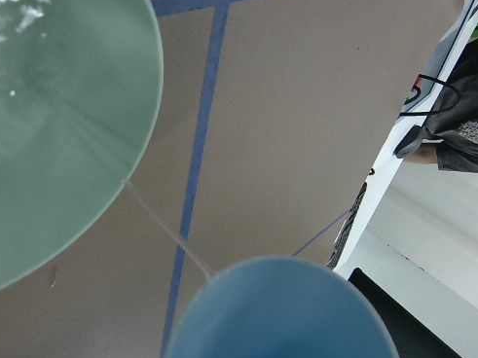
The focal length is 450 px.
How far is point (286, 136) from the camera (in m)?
0.37
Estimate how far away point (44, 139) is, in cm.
16.9
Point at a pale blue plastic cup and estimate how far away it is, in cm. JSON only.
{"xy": [285, 303], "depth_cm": 16.2}
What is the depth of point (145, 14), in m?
0.13
